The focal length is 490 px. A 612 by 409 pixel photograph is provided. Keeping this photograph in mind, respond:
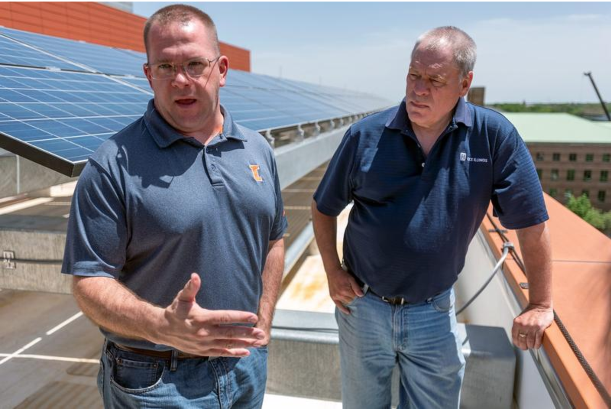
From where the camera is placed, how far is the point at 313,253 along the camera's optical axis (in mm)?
9008

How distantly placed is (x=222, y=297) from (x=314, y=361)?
1.93m

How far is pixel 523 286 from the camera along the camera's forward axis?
293 cm

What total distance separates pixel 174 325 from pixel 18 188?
284 centimetres

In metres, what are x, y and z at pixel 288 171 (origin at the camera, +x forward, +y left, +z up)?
(5.85, 0.21, 0.40)

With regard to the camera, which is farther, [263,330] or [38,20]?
[38,20]

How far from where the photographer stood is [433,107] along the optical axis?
6.66 ft

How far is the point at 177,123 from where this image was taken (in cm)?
174

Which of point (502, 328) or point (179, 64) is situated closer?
point (179, 64)

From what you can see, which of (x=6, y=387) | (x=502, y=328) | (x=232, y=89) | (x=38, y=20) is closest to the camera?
(x=502, y=328)

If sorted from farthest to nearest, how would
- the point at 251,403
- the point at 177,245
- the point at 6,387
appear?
the point at 6,387, the point at 251,403, the point at 177,245

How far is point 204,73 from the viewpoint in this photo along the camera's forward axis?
68.8 inches

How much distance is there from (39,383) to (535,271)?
475 centimetres

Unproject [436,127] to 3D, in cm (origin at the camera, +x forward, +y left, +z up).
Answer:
(216, -57, 34)

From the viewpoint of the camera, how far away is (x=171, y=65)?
1.70m

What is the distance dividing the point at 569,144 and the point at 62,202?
2476 centimetres

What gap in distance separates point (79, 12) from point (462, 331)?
733 inches

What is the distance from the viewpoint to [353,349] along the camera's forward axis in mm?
2334

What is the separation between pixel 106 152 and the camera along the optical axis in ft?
5.18

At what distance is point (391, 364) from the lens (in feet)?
7.61

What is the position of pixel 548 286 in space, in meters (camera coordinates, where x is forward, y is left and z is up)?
(2.14, -1.06, -0.36)

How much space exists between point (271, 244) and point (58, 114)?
231 cm

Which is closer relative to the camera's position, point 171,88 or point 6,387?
point 171,88
